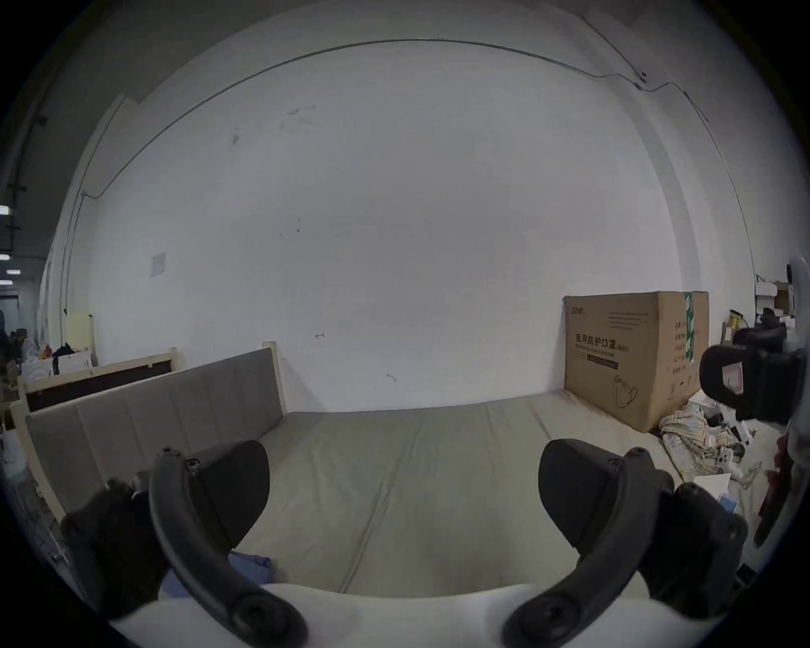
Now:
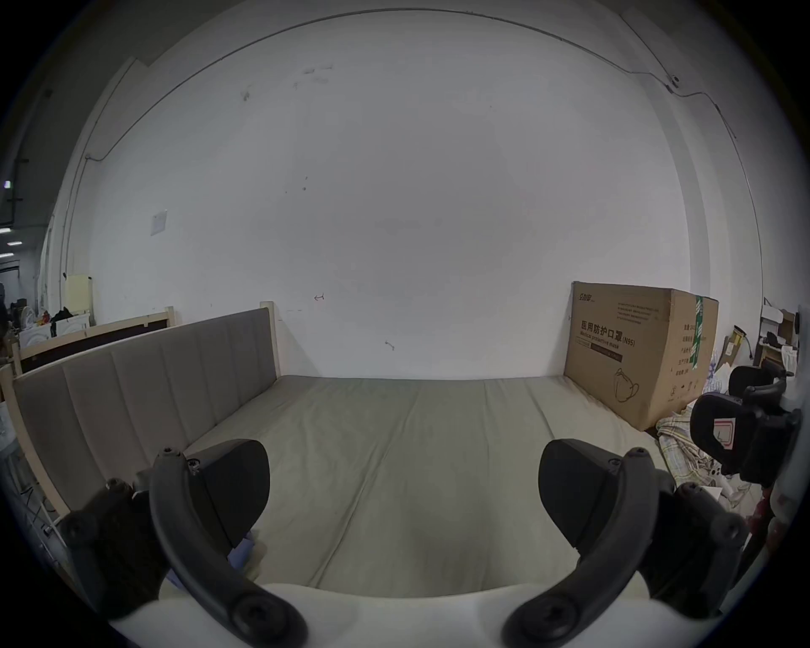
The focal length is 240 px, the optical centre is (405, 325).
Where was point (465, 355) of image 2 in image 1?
[466, 380]
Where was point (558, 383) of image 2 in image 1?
[560, 397]
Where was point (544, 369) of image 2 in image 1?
[544, 385]
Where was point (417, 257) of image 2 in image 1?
[410, 289]
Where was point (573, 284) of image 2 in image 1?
[565, 299]
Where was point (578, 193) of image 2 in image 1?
[560, 209]
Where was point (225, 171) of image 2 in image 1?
[220, 213]
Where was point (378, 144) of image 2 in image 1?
[365, 182]
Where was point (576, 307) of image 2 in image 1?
[569, 321]
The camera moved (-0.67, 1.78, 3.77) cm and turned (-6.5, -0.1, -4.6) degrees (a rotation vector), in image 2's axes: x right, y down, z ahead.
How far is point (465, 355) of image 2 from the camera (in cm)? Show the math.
In image 1: (466, 380)
Lens distortion: small
With the camera's turn undone = (466, 380) rotated by (6.5, 0.1, 4.6) degrees = (462, 357)
Shift in x = 462 - 465 = -3 px, too small to triangulate
Estimated depth ~ 108.9 cm
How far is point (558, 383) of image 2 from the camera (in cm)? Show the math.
In image 1: (560, 397)
Lens distortion: too large to triangulate
Estimated depth ~ 97.7 cm
